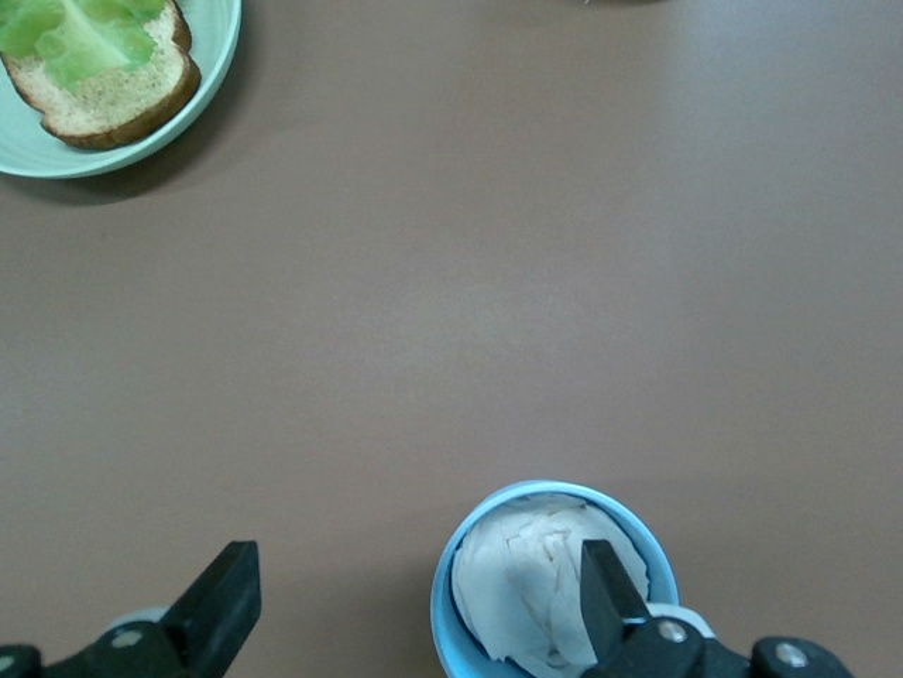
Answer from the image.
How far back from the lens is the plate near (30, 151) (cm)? 31.4
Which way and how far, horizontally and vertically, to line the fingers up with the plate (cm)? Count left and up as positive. [+23.7, +16.0]
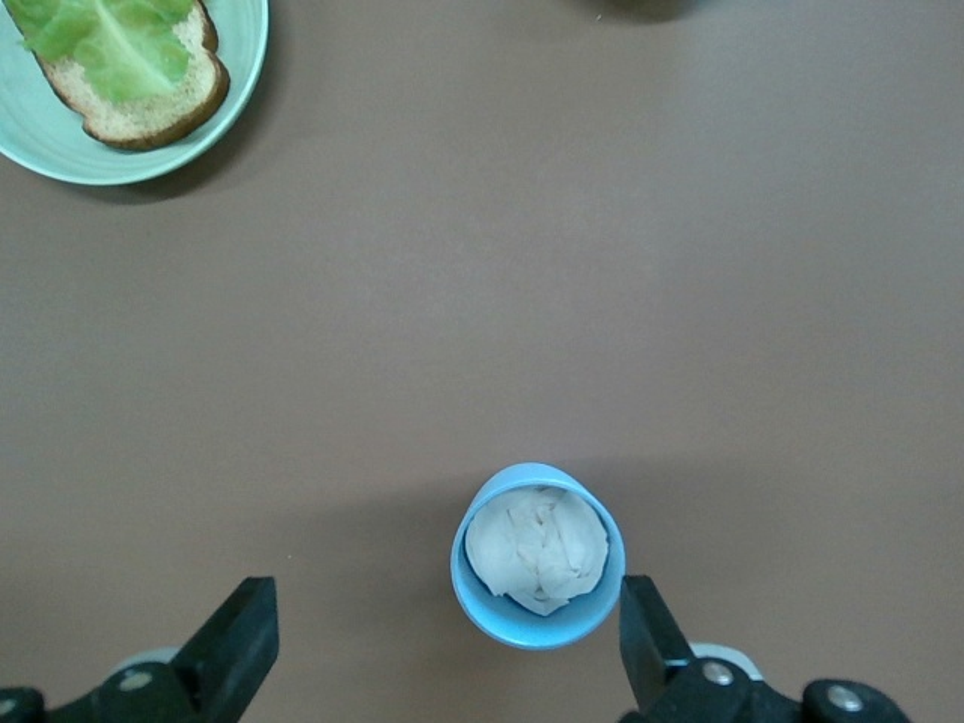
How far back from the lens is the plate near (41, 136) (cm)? 35.7
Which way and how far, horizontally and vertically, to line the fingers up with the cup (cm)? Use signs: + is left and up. [-1.7, -6.7]
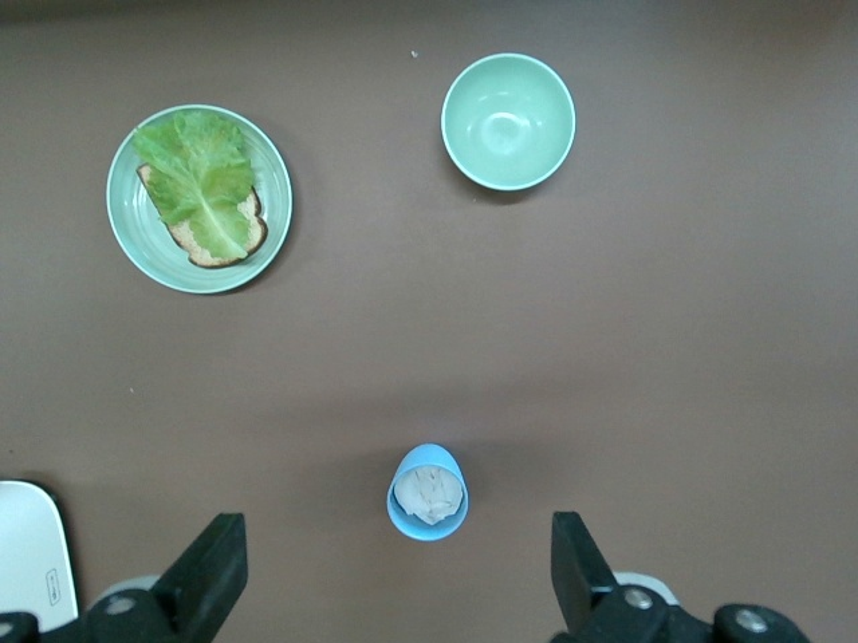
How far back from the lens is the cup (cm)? 53.9
